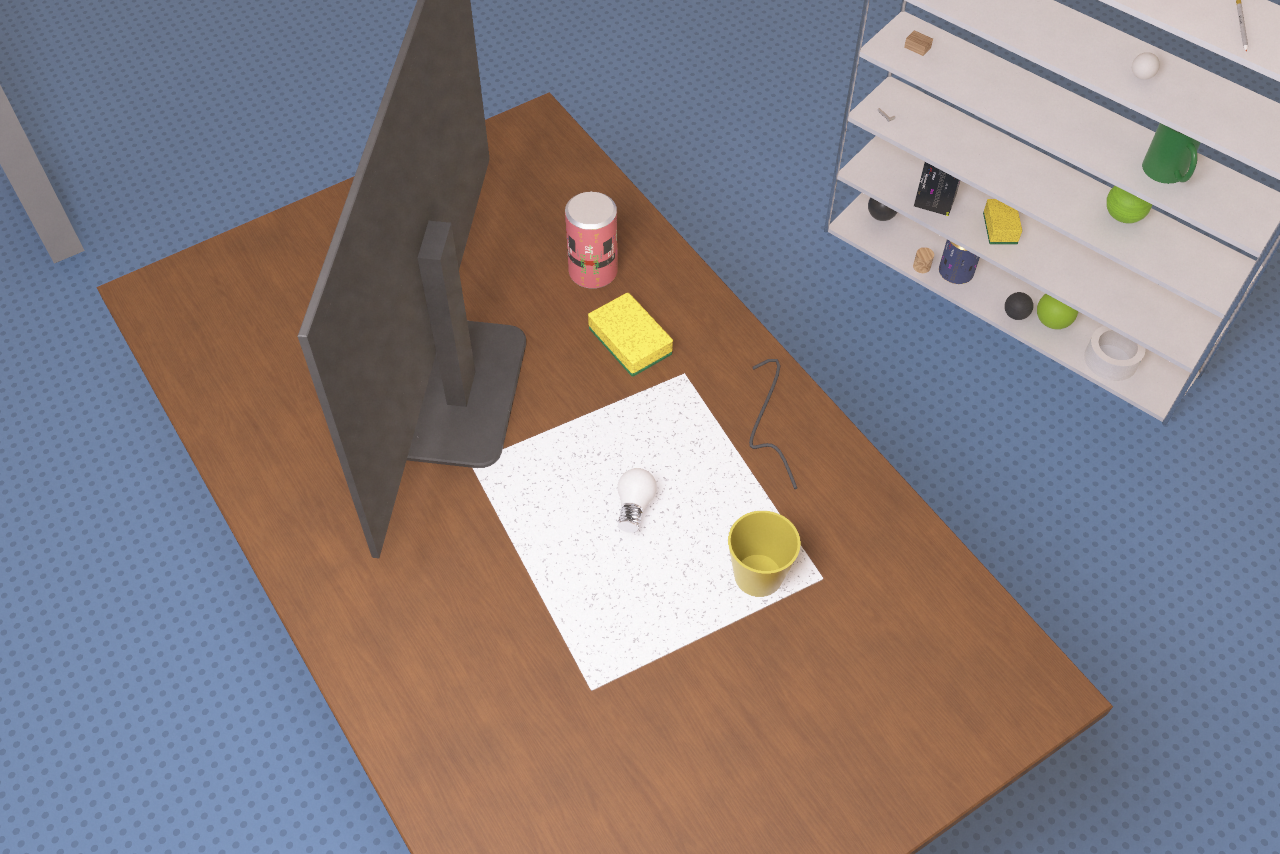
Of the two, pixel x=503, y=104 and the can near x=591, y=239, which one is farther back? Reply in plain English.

Farther: pixel x=503, y=104

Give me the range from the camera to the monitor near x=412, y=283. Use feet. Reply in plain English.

4.6 ft or so.

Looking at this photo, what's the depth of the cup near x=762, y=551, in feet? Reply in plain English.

4.9 ft from the camera.

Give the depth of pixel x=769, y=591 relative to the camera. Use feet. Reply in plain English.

Its depth is about 4.8 ft.

